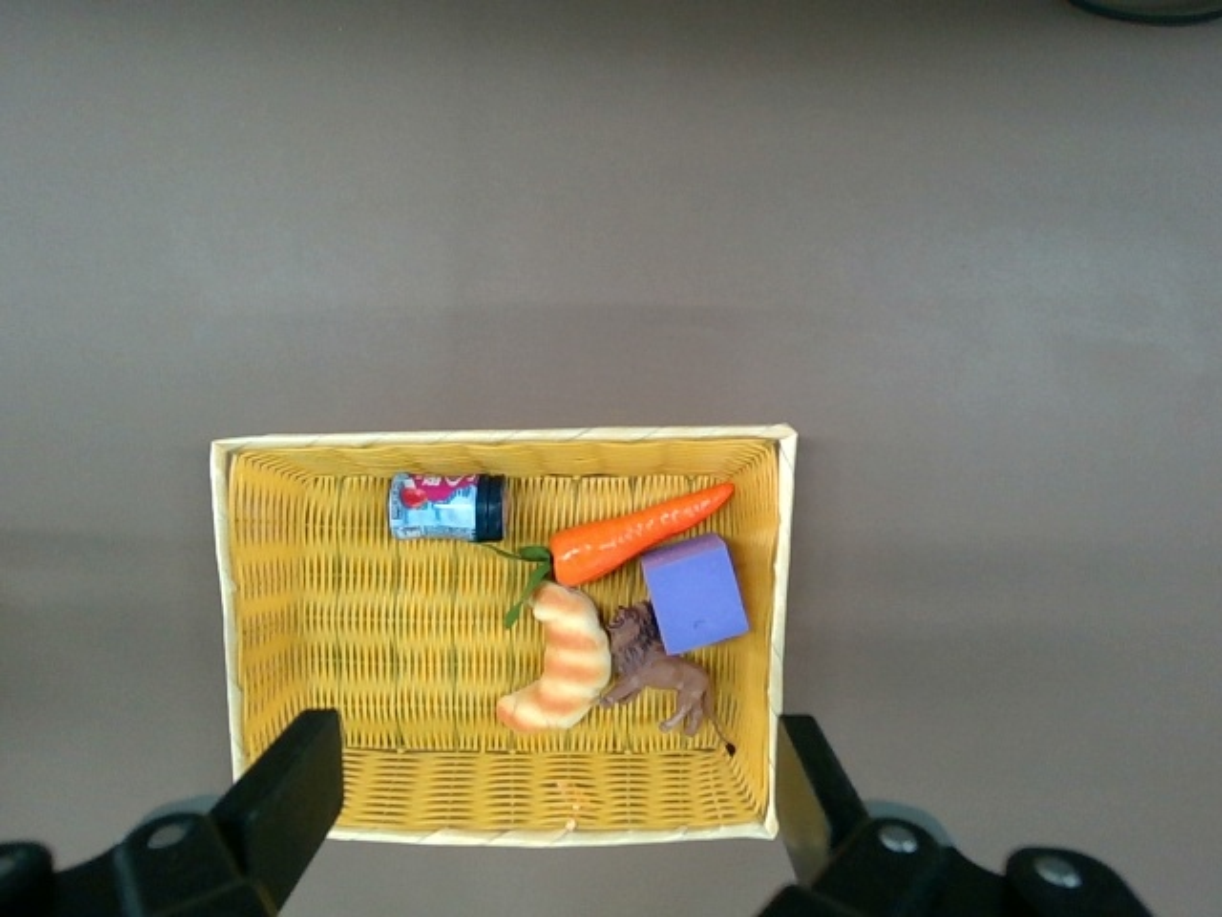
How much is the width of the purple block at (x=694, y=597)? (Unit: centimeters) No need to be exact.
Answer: about 6 cm
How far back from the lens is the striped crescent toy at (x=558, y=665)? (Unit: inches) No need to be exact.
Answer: about 21 in
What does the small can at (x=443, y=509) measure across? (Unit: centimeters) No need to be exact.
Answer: about 4 cm
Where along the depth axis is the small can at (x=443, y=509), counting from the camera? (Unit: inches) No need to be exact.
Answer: about 20 in
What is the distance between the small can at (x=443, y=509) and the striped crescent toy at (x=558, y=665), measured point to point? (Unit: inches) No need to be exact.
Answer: about 6 in
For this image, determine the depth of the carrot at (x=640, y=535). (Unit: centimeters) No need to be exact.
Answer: about 53 cm
